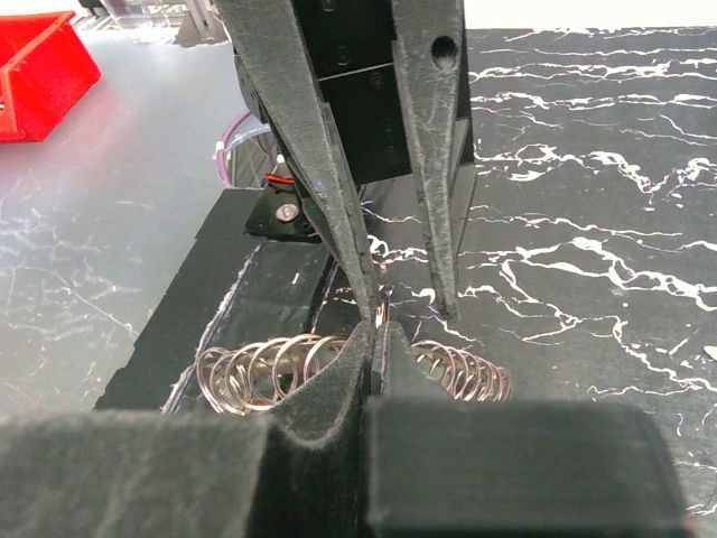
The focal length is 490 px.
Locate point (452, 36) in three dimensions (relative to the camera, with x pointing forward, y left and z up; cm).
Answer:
(13.8, -2.7, 6.7)

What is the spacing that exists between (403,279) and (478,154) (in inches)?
6.17

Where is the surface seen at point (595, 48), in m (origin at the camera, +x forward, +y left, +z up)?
(0.521, -0.265, 0.247)

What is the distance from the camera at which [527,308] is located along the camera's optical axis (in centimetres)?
32.2

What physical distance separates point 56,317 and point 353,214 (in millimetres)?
344

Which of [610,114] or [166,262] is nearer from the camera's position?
[166,262]

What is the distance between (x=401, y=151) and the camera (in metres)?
0.194

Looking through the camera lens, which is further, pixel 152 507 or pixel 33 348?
pixel 33 348

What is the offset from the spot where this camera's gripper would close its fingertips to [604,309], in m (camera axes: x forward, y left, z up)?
(0.162, -0.159, -0.008)

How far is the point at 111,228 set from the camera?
0.459 meters

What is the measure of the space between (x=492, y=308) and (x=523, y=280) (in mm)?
34

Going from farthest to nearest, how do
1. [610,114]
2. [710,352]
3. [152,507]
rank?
[610,114]
[710,352]
[152,507]

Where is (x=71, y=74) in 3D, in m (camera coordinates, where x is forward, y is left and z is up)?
(0.622, 0.347, 0.236)

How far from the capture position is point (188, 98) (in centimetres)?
59.5

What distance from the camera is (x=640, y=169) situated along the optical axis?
1.274 ft

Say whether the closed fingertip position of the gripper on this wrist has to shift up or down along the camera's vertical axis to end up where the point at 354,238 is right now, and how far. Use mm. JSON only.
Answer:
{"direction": "up", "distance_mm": 28}

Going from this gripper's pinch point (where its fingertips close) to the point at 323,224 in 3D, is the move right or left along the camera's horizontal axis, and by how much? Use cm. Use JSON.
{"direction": "left", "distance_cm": 2.0}

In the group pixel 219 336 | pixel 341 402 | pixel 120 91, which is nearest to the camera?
pixel 341 402

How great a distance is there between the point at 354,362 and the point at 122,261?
0.377 m

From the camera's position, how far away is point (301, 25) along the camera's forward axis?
0.154 meters

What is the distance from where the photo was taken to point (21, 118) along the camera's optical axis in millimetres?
558

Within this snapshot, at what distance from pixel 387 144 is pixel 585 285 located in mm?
208

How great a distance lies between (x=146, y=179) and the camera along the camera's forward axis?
0.500 meters

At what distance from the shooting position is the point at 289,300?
0.368m

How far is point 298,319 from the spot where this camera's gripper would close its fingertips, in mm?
212

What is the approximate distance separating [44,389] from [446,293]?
0.329m
